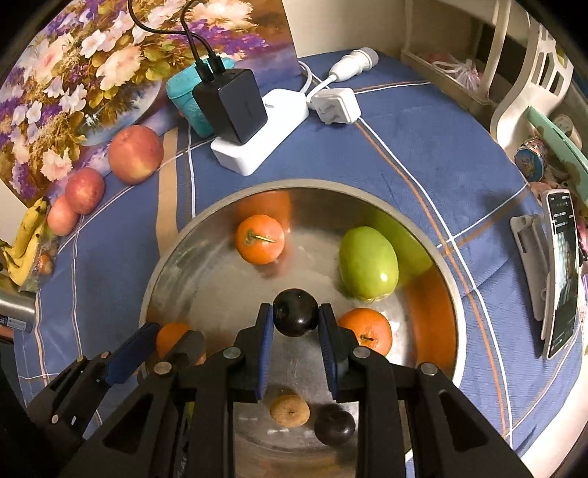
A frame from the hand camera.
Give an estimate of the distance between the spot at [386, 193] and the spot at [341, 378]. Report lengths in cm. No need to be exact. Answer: 16cm
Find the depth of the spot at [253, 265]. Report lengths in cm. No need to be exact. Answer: Around 18cm.
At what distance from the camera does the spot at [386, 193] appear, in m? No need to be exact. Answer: It's roughly 0.18m from the lens.
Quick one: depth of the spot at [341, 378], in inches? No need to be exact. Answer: Approximately 3in.
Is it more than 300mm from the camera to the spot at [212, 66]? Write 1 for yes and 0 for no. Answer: 0
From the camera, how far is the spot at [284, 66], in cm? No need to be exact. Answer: Close to 25cm.
